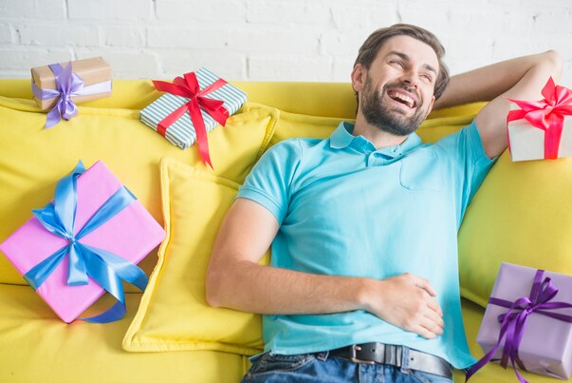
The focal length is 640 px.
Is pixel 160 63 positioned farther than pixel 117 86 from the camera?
Yes

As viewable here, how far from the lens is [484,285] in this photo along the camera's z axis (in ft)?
4.97

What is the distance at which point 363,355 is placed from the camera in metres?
1.32

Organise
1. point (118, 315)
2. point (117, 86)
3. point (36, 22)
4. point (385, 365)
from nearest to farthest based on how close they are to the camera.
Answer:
1. point (385, 365)
2. point (118, 315)
3. point (117, 86)
4. point (36, 22)

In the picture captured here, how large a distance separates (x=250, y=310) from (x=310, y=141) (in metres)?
0.50

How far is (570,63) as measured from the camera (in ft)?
7.89

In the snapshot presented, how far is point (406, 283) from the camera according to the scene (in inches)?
54.6

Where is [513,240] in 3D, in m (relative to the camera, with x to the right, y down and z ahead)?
(0.52, 0.11, 1.46)

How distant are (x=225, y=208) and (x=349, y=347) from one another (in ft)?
1.63

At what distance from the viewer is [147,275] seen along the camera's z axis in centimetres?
169

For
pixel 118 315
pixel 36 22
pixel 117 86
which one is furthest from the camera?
pixel 36 22

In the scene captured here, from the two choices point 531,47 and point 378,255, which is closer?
point 378,255

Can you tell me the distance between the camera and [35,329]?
1.48 metres

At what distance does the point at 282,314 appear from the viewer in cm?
143

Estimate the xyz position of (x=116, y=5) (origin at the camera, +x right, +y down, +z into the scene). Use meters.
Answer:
(-0.58, -0.64, 2.20)

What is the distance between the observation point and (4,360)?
4.56 feet

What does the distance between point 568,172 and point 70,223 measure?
3.87ft

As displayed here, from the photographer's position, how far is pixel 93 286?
1.55 metres

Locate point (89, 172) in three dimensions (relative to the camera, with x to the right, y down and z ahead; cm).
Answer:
(-49, -5, 160)

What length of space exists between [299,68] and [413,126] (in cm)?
79

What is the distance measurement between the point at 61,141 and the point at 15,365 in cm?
59

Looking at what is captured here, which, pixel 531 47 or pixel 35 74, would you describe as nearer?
pixel 35 74

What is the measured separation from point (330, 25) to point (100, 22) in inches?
31.7
